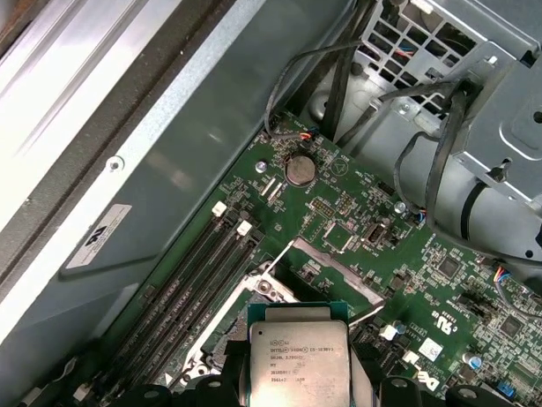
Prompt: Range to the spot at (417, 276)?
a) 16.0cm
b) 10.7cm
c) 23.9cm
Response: c) 23.9cm

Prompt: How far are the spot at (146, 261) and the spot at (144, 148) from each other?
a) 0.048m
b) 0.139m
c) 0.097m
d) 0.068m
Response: b) 0.139m

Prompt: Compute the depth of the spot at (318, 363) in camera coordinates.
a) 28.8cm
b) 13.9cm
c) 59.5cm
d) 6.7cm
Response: b) 13.9cm

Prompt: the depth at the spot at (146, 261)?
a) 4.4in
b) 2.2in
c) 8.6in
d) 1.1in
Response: c) 8.6in

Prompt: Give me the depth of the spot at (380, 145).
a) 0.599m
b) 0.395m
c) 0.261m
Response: c) 0.261m

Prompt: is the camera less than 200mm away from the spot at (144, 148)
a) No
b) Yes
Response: b) Yes

